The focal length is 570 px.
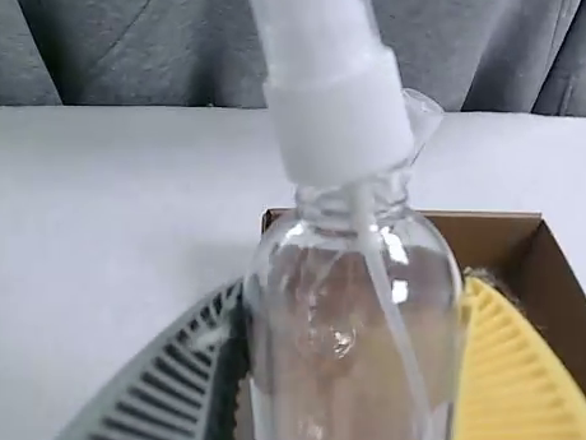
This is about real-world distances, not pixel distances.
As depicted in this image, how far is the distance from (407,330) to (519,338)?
0.065ft

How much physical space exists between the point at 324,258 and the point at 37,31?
0.418m

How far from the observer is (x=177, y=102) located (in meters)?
0.479

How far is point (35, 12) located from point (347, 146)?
1.356 feet

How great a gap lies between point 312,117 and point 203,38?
0.377 metres

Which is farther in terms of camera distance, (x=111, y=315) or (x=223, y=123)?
(x=223, y=123)

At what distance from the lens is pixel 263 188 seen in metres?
0.399

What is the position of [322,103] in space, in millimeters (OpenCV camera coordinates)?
(5, -19, 93)

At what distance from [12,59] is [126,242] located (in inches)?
7.65

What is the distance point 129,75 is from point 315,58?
40.2cm

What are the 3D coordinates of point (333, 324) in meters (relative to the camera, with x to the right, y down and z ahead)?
(0.008, 0.019, 0.108)

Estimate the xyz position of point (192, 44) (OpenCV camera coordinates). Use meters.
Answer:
(-0.078, -0.136, 0.446)

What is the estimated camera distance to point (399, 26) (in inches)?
17.97

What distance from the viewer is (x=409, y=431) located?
111mm

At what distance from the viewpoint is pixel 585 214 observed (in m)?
0.414

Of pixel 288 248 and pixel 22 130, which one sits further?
pixel 22 130

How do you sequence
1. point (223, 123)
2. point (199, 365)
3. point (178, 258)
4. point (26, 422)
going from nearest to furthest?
point (199, 365) < point (26, 422) < point (178, 258) < point (223, 123)

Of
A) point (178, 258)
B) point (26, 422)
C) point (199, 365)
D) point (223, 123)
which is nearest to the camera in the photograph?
point (199, 365)

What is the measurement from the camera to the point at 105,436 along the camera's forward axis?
3.41 inches

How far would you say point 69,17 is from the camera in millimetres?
428

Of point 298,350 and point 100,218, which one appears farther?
point 100,218

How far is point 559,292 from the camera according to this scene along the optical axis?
0.313 meters

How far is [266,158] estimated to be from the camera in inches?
16.74
